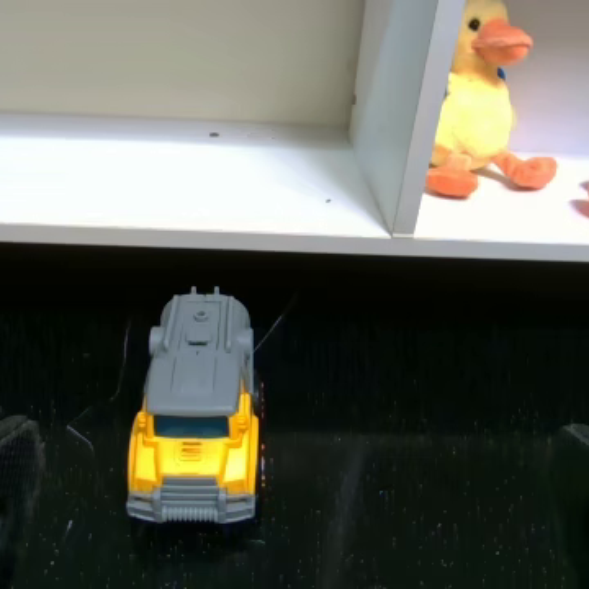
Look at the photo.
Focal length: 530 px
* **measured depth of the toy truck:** 9 inches
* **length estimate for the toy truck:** 4 inches
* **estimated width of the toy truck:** 2 inches
